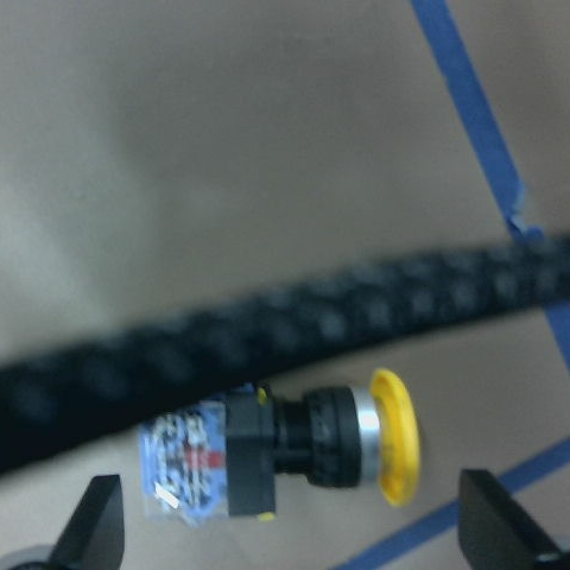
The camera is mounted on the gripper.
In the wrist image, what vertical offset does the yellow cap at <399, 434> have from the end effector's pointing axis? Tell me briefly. Nudge it 0.6 in up.
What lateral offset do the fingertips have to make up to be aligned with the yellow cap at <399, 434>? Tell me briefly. Maybe 1.3 in right.
